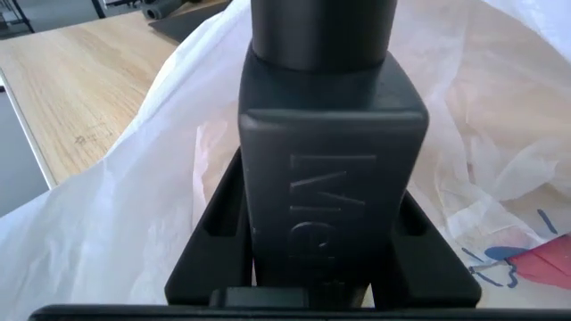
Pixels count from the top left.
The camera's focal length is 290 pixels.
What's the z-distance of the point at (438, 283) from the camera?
about 6.8 cm
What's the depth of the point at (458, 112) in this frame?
about 19.8 cm
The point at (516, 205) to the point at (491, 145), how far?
about 4.1 cm
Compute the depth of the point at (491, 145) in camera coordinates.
about 18.5 cm
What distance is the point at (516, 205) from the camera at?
about 16.3 cm
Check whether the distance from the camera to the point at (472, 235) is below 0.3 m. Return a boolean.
true
